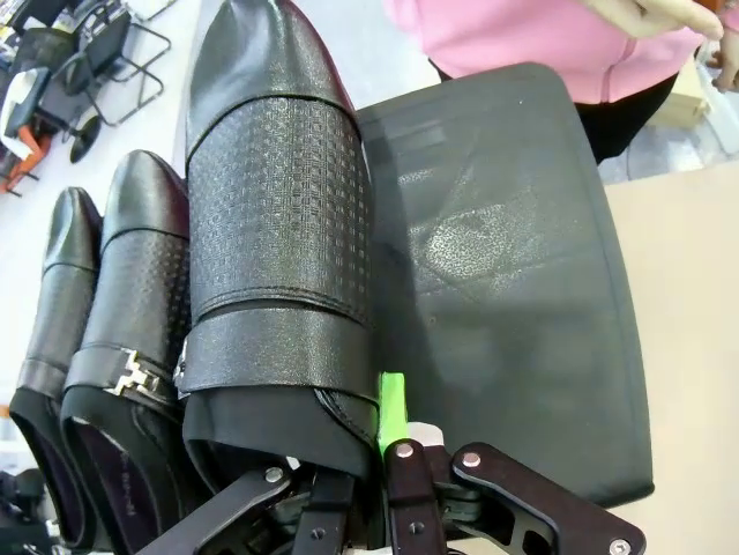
Prompt: Point x=510, y=73 from the black stand at x=520, y=289, distance (cm)? Return JSON.
Response: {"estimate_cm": 11.8}

Prompt: Which of point x=75, y=113 and the black stand at x=520, y=289 is the camera farther from? Return JSON.
Response: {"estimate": "point x=75, y=113"}

Prompt: Depth estimate for point x=88, y=90, please. In cm, please. Return JSON.
Response: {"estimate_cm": 188.8}

Prompt: What is the depth value of point x=510, y=73 (cm)? Return JSON.
Response: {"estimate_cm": 20.2}

